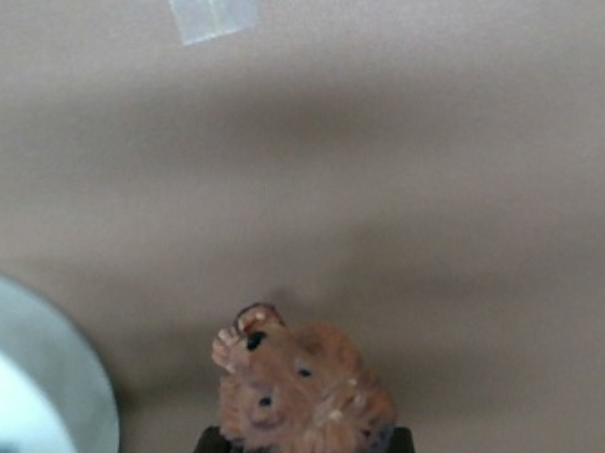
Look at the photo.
<question>please estimate depth for the surface at 577,91
(in inches)</question>
<answer>about 8.3 inches</answer>
<question>How far is it from the surface at 577,91 over to the surface at 65,195? (in inches)</question>
<answer>about 6.4 inches</answer>
<question>What's the distance to the surface at 521,419 from the camera position? (in inches)</question>
<answer>about 9.6 inches</answer>
<question>For this image, determine the depth of the surface at 65,195. (in inches)</question>
<answer>about 8.7 inches</answer>
<question>I'm wondering how far the surface at 445,338 is from the surface at 318,271. (in inches)</question>
<answer>about 1.9 inches</answer>
<question>The surface at 414,201 is how far from the surface at 551,343? (in inches)</question>
<answer>about 2.8 inches</answer>
